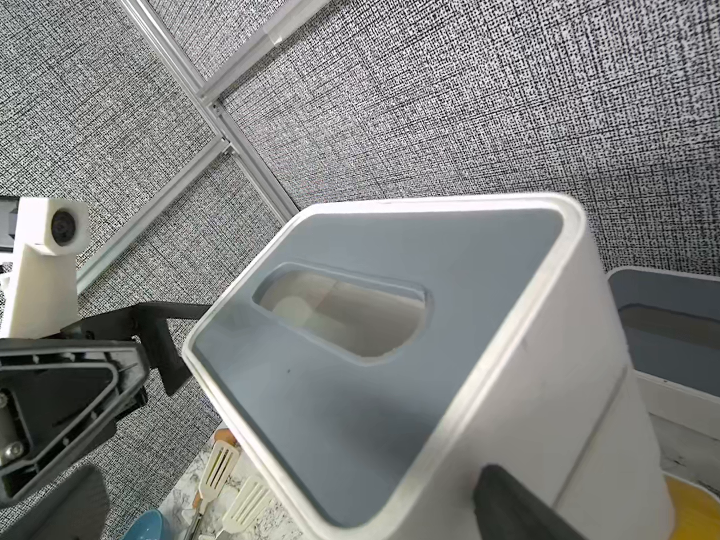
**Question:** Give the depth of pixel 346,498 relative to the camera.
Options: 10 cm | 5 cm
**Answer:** 10 cm

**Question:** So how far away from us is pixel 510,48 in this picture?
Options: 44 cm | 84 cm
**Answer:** 44 cm

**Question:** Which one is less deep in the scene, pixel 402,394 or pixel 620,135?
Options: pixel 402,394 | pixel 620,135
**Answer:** pixel 402,394

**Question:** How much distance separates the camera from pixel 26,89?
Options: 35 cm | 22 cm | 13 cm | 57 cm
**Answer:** 57 cm

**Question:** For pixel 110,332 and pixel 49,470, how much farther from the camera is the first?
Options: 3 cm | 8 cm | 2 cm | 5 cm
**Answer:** 8 cm

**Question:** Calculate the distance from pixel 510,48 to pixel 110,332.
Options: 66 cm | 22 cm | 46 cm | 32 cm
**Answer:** 46 cm

